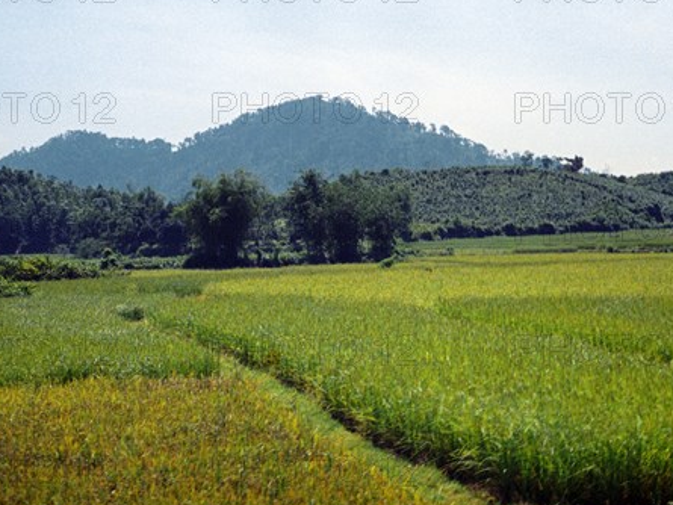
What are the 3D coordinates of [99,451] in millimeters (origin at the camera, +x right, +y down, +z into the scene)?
(-2952, 2476, 8798)

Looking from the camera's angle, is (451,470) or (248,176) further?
(248,176)

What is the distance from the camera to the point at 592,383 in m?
10.7

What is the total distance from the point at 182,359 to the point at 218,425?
5802 millimetres

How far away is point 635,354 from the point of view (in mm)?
15343

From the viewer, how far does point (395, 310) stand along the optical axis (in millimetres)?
22653

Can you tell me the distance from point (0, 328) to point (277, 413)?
13518 mm

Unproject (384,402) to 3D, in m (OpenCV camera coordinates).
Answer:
(0.74, 2.29, 10.65)

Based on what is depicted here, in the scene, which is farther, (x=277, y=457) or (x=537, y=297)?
(x=537, y=297)

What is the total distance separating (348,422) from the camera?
39.0ft

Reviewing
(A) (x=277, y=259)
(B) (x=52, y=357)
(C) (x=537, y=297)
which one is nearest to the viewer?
(B) (x=52, y=357)

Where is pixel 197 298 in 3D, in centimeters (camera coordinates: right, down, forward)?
(-597, 199, 3044)

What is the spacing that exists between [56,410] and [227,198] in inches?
2357

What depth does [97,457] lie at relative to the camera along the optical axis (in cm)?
853

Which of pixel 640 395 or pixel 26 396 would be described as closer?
pixel 640 395

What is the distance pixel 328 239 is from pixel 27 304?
47377mm

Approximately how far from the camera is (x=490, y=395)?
10.1m

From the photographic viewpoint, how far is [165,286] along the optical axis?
38700 mm

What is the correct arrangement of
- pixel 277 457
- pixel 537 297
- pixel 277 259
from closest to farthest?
pixel 277 457
pixel 537 297
pixel 277 259

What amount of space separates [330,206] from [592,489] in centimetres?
6637

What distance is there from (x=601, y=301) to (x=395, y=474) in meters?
16.5

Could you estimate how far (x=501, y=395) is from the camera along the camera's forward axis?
1010 cm

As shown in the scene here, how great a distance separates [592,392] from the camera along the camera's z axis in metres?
10.1
